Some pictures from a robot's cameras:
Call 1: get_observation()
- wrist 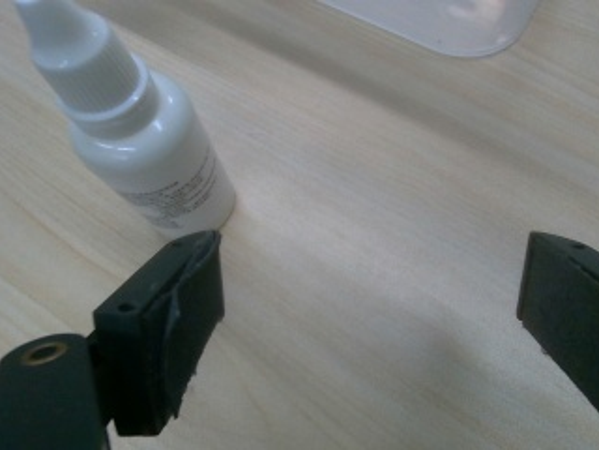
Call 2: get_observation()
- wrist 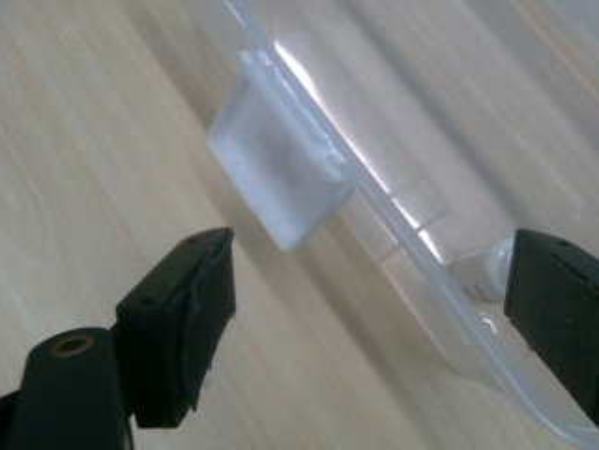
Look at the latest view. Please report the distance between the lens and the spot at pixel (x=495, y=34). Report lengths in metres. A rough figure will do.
0.26 m, roughly.
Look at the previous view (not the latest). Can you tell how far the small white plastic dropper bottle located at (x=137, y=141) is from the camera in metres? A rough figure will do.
Roughly 0.09 m.
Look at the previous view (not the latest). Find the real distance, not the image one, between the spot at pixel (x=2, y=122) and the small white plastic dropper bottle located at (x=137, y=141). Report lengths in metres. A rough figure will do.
Looks like 0.12 m.
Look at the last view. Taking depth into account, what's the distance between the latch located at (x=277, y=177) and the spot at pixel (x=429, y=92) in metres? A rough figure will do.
They're about 0.13 m apart.
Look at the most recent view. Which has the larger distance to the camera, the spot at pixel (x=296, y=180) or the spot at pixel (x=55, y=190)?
I think the spot at pixel (x=55, y=190).
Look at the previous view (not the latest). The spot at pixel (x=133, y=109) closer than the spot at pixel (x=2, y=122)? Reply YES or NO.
YES
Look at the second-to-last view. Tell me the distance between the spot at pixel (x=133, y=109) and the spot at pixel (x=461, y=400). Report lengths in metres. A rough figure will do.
Close to 0.11 m.
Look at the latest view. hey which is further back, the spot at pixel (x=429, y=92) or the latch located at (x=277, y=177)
The spot at pixel (x=429, y=92) is further away.
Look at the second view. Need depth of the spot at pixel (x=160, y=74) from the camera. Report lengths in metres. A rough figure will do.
About 0.26 m.
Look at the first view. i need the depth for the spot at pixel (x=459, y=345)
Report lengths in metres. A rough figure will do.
It's roughly 0.12 m from the lens.
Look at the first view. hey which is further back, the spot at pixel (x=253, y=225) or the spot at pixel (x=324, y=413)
the spot at pixel (x=253, y=225)
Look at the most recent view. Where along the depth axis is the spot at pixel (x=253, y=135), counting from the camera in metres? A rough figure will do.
Estimated at 0.18 m.
